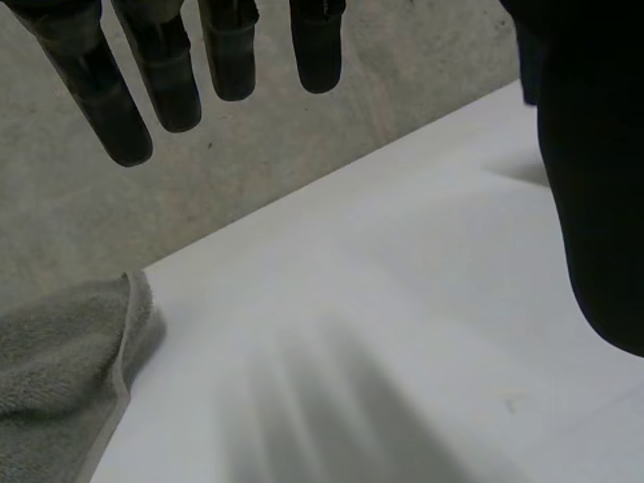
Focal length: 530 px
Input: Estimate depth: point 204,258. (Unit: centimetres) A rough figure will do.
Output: 60 cm
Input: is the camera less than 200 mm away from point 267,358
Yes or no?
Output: No
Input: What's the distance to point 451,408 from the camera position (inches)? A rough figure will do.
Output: 9 in
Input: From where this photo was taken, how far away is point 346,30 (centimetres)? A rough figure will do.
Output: 67 cm
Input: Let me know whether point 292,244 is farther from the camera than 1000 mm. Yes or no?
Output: No
